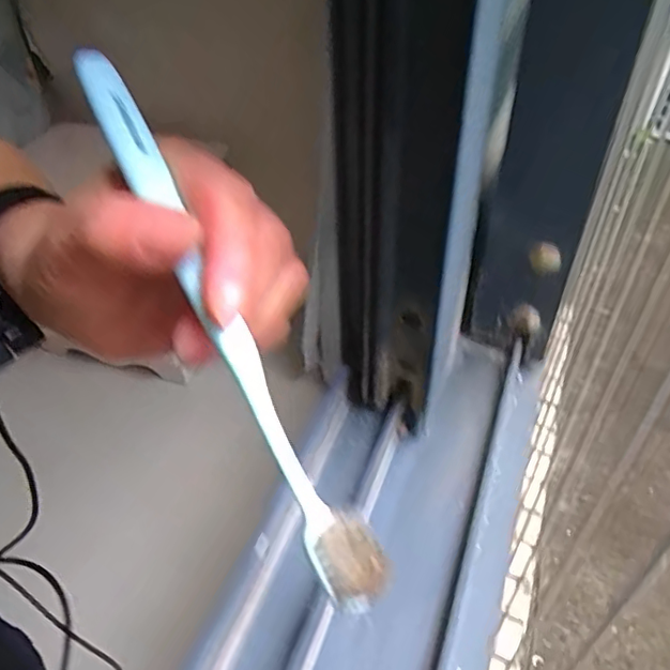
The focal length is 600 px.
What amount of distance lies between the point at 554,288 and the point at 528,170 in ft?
0.415

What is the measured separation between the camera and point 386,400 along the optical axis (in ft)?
0.812

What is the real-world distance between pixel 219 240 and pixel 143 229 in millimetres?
21

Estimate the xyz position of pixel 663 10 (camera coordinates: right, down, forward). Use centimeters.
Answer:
(8.3, -8.2, 15.2)

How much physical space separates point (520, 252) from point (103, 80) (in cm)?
16.8

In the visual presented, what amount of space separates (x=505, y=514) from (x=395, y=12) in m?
0.181

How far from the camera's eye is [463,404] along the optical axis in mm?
276

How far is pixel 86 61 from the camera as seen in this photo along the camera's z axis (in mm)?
192

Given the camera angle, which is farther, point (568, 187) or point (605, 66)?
point (568, 187)

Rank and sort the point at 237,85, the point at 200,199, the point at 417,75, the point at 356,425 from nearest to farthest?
1. the point at 417,75
2. the point at 200,199
3. the point at 356,425
4. the point at 237,85

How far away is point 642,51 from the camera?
0.184 metres

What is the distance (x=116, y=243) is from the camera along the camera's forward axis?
166mm

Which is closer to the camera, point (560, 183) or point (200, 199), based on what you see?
point (200, 199)

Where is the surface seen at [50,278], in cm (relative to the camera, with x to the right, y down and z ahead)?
(-9.1, -1.8, 19.3)

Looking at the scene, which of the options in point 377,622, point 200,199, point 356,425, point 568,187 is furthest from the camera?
point 568,187

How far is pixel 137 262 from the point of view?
0.546ft

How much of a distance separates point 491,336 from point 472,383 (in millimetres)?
25

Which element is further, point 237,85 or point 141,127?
point 237,85

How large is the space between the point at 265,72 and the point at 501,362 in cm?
28.1

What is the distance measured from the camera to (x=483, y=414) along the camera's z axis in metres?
0.270

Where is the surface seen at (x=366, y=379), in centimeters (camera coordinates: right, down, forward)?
(1.3, 1.8, 23.8)

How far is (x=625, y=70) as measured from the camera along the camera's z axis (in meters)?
0.200

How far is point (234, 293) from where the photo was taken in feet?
0.537
